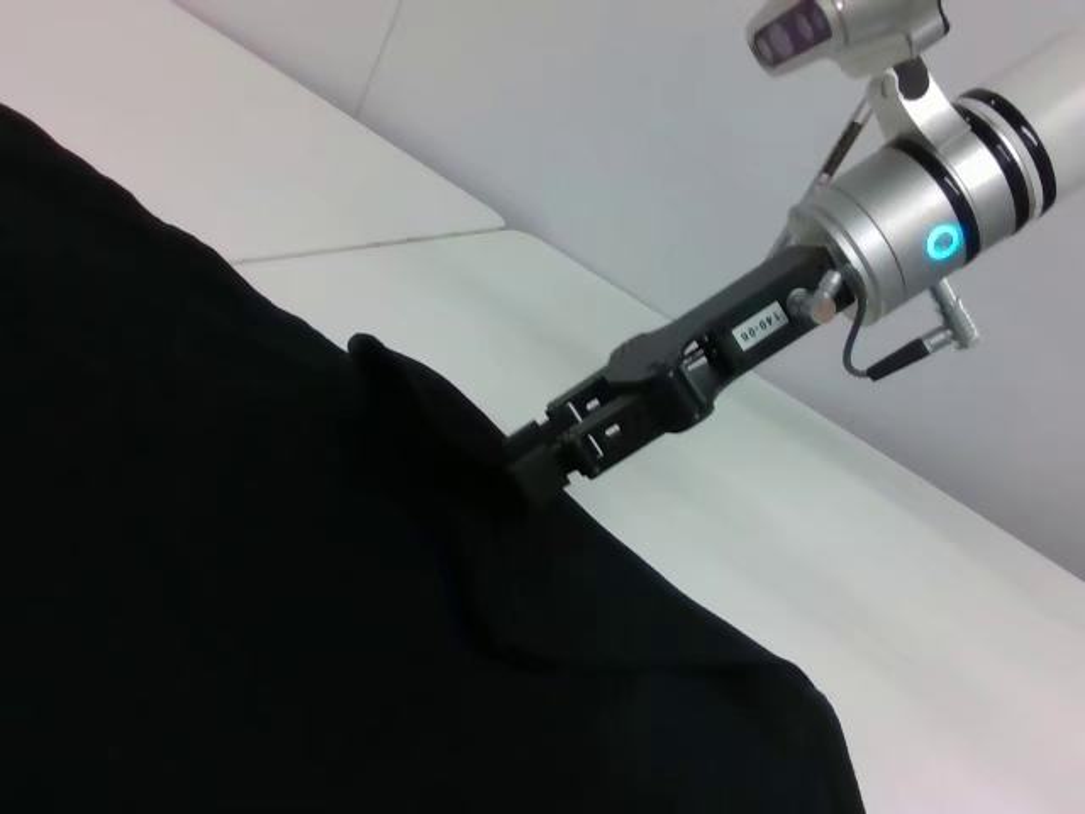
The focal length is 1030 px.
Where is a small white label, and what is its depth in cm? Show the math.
Pixel: (767, 321)
Opposite edges: (738, 341), (783, 311)
Size in the image = √((783 − 738)² + (341 − 311)²) = 54 px
True size ≈ 2.2 cm
Distance from the camera = focal length × true size ÷ size in the image = 1030 × 2.2 ÷ 54 = 42.0 cm
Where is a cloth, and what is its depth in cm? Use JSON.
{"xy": [289, 594], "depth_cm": 34.7}
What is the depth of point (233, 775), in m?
0.278
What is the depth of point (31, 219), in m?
0.480
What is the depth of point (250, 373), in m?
0.454
